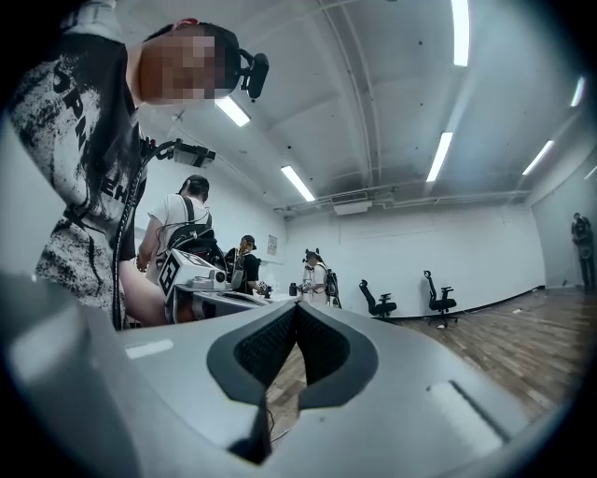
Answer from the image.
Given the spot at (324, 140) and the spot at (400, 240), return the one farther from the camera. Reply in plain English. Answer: Comparing how far the spot at (324, 140) and the spot at (400, 240) are from the camera, the farther is the spot at (400, 240).
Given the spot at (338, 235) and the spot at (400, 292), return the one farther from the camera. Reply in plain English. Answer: Comparing how far the spot at (338, 235) and the spot at (400, 292) are from the camera, the farther is the spot at (338, 235).
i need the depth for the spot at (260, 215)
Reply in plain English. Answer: Seen from the camera, the spot at (260, 215) lies at a depth of 11.9ft.
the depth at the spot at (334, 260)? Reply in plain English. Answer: The distance from the camera to the spot at (334, 260) comes out to 12.5ft.
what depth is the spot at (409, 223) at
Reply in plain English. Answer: From where the picture was taken, the spot at (409, 223) is about 10.4ft away.
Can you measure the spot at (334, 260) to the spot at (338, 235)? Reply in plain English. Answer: The Euclidean distance from the spot at (334, 260) to the spot at (338, 235) measures 2.4ft.
